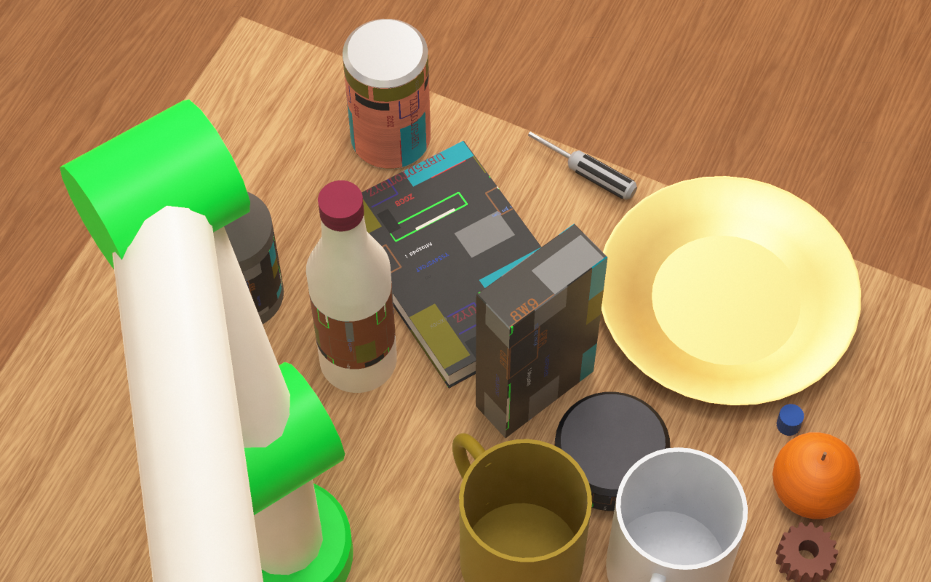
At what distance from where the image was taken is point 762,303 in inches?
58.41

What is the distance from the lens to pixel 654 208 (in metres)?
1.508

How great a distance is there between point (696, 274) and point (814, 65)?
3.083ft

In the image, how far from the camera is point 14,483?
141.5 cm

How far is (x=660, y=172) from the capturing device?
7.493 feet

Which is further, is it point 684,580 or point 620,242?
point 620,242

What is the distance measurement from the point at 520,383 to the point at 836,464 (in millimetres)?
234

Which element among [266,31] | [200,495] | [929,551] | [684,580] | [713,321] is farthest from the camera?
[266,31]

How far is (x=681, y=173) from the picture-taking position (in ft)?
7.492

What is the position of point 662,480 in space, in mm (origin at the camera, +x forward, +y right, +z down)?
(1348, 140, 135)

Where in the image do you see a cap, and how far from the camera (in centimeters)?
(790,420), 142.0 centimeters

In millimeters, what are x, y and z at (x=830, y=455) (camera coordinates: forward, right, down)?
(1361, 263, 118)

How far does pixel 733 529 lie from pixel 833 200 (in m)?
1.006

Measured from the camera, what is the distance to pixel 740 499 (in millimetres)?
1294

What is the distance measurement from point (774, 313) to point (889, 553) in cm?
21.0

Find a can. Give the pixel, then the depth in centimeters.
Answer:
(609, 439), 139.3 centimeters

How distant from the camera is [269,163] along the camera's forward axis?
5.098 ft

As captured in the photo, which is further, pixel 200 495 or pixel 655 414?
pixel 655 414

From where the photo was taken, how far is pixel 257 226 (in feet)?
4.560
